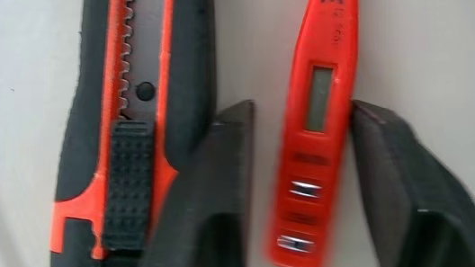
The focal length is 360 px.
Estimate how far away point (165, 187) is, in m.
0.08
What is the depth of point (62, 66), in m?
0.10
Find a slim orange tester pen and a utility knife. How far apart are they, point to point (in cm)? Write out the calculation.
Slim orange tester pen: pixel (314, 102), depth ≈ 9.5 cm
Utility knife: pixel (134, 84), depth ≈ 8.6 cm
Offset in the image plane ≈ 4.5 cm
Depth offset = 9.5 - 8.6 = 0.9 cm
Distance = sqrt(offset in the image plane^2 + depth offset^2) = sqrt(4.5^2 + 0.9^2) = 4.6 cm
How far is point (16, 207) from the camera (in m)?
0.10
